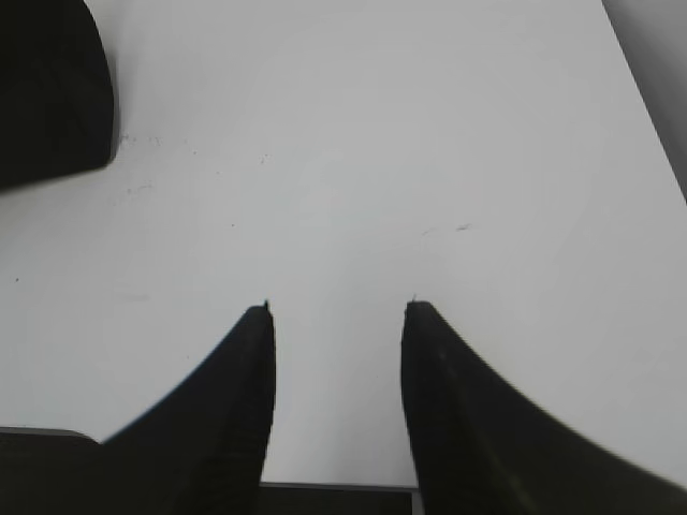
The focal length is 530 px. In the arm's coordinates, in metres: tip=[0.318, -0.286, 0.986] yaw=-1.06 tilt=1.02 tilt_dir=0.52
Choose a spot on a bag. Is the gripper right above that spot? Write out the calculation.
Bag: at (48, 87)
Going straight down, the gripper lands at: (340, 487)
Offset right in the picture: about -0.179 m
Offset up in the picture: about 0.218 m
Picture right, in the arm's axes = (cos(yaw), sin(yaw)) = (cos(-1.06), sin(-1.06)) = (0.489, -0.872)
Picture up, in the arm's axes = (-sin(yaw), cos(yaw)) = (0.872, 0.489)
Move = offset right * picture right + offset up * picture up = -0.179 * (0.489, -0.872) + 0.218 * (0.872, 0.489) = (0.103, 0.263) m
Goal = tip + move = (0.318, -0.286) + (0.103, 0.263) = (0.421, -0.023) m
Distance to move = sqrt(0.103^2 + 0.263^2) = 0.282 m
Lined up (within 0.02 m)? 0.282 >= 0.02, so no
